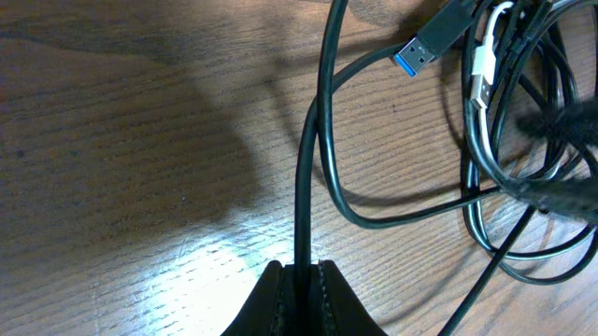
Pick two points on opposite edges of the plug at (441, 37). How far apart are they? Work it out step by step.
Physical size ≈ 1.5 cm
Edge pixels: (427, 23), (450, 46)
Size in pixels = √((450 - 427)² + (46 - 23)²) = 33 px
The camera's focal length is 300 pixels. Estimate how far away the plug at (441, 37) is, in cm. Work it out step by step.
Depth = focal length · physical size / size in pixels = 300 · 1.5 / 33 = 13.6 cm
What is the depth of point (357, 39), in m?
0.129
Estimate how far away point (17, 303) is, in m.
0.090
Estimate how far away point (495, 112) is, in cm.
16.7
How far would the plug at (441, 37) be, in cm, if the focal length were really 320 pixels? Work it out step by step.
Depth = focal length · physical size / size in pixels = 320 · 1.5 / 33 = 14.5 cm
